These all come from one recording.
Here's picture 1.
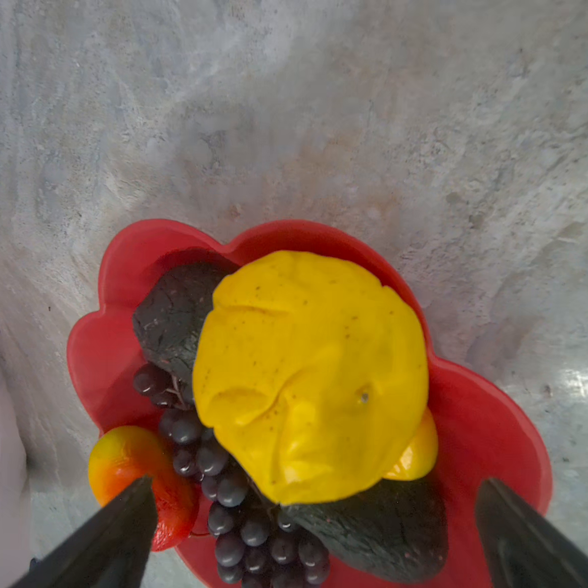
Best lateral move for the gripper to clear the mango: right.
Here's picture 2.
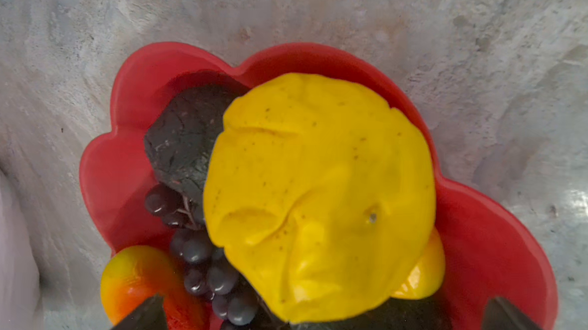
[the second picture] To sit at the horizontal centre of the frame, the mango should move right.
